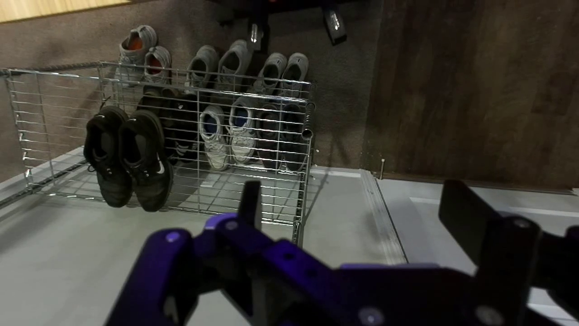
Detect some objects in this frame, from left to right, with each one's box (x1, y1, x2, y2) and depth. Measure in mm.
- metal wire shoe rack: [0, 62, 315, 244]; 1409 mm
- black sneaker: [83, 106, 133, 207]; 942 mm
- white sneaker: [115, 25, 157, 87]; 1426 mm
- black sneaker: [119, 110, 173, 212]; 937 mm
- white sneaker: [144, 46, 171, 84]; 1436 mm
- black sneaker: [162, 88, 199, 164]; 1328 mm
- white sneaker: [185, 45, 219, 93]; 1380 mm
- white sneaker: [199, 105, 230, 171]; 1410 mm
- gray sneaker: [211, 39, 252, 105]; 1389 mm
- white sneaker: [228, 97, 258, 163]; 1347 mm
- white sneaker: [248, 53, 288, 96]; 1388 mm
- black sneaker: [256, 104, 283, 169]; 1390 mm
- white sneaker: [279, 53, 309, 97]; 1398 mm
- black sneaker: [280, 104, 308, 171]; 1395 mm

